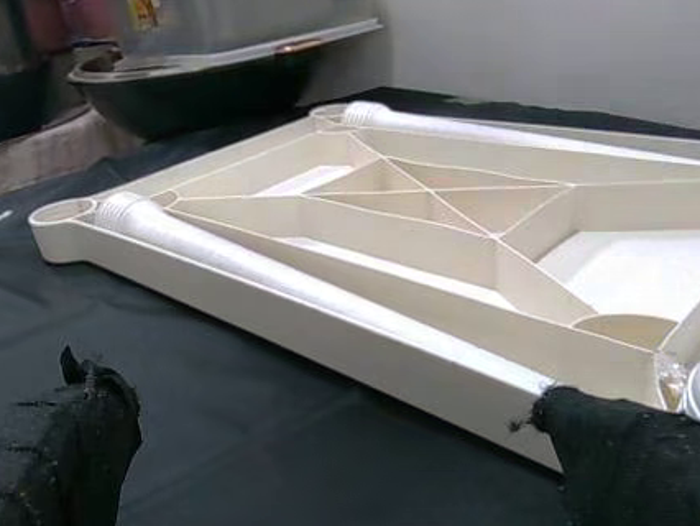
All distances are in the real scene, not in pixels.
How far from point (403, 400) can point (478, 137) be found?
1.035 ft

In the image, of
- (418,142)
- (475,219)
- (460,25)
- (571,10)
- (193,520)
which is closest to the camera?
(193,520)

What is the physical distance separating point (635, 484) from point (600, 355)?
20.3cm

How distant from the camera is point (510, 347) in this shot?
300 mm

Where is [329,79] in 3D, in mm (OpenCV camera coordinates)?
(-27, -234, 878)

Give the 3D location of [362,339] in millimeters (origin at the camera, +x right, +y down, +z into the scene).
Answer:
(5, 35, 306)

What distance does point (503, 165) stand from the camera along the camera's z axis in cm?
53.3

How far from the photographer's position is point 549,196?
43.0cm

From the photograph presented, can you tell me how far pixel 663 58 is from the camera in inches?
25.14

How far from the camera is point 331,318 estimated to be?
0.32m

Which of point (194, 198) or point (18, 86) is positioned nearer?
point (194, 198)

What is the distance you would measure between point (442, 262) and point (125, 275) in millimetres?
209

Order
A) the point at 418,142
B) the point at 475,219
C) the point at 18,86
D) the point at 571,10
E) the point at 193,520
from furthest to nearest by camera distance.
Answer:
1. the point at 18,86
2. the point at 571,10
3. the point at 418,142
4. the point at 475,219
5. the point at 193,520

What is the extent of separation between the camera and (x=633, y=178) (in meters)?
0.47

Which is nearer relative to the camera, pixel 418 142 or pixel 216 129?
pixel 418 142

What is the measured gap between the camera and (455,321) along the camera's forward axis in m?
0.32

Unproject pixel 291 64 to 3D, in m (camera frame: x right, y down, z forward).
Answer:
(-0.068, -0.225, 0.781)

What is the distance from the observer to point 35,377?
0.34m

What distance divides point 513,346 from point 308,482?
0.357 feet

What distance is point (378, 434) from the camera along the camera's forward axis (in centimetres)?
28.1

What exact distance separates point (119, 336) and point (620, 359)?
0.26 m

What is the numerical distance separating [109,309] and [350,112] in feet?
1.08

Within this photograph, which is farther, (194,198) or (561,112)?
(561,112)
